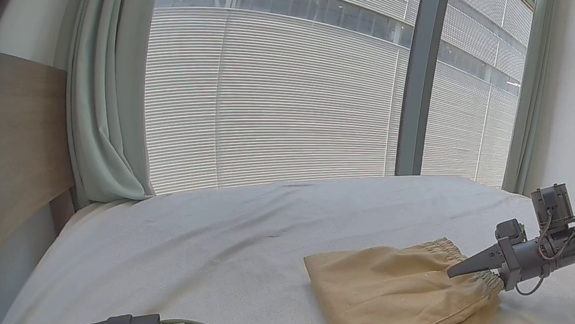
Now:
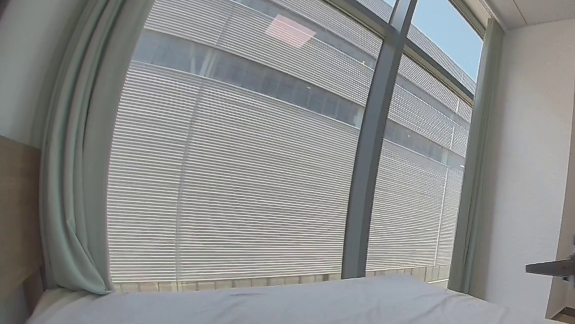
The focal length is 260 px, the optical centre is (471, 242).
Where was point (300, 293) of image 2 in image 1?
[357, 184]
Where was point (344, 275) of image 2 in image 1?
[398, 175]
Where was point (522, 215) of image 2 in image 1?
out of view
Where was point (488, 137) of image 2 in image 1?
[550, 42]
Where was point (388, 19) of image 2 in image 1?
out of view
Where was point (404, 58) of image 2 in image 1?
out of view
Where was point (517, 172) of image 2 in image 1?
out of view
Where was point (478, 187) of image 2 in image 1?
[537, 94]
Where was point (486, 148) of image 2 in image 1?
[548, 53]
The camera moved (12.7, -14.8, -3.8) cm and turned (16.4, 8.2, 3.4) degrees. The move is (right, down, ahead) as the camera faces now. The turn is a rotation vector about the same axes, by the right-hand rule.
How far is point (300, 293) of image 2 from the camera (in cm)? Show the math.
In image 1: (357, 184)
Lens distortion: too large to triangulate
Depth by eye ≈ 103.0 cm
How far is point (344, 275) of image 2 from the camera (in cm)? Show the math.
In image 1: (398, 175)
Lens distortion: too large to triangulate
Depth by eye ≈ 155.0 cm
